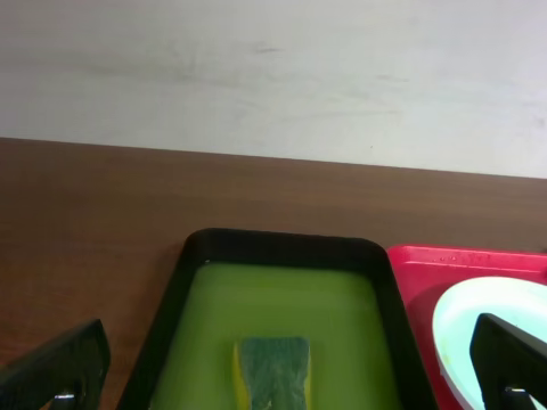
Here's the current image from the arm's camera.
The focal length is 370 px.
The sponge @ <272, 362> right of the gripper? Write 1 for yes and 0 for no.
0
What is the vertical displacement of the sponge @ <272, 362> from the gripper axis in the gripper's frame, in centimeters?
down 13.2 centimetres
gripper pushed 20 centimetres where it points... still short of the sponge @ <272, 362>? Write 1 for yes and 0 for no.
0
